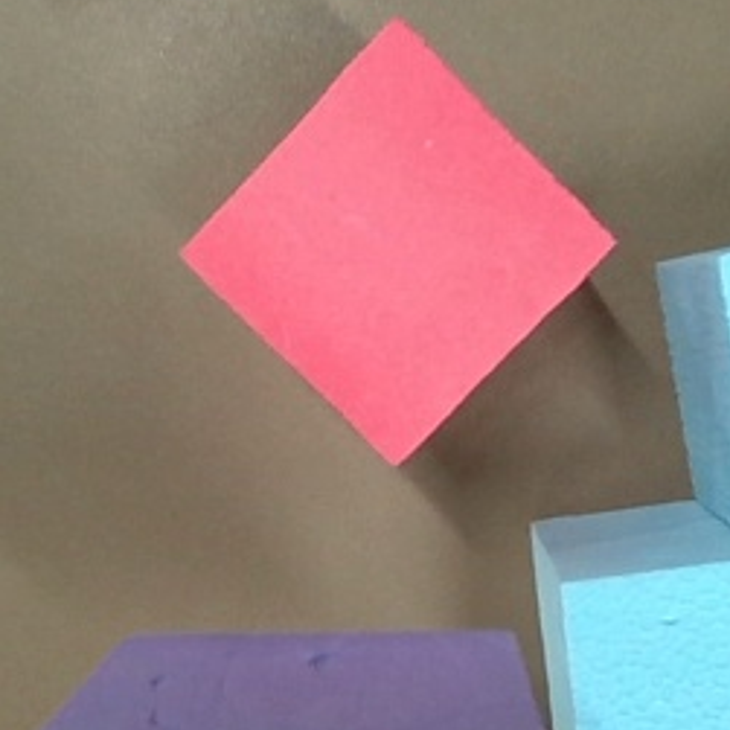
the pink block at 402,242 - width	60 millimeters
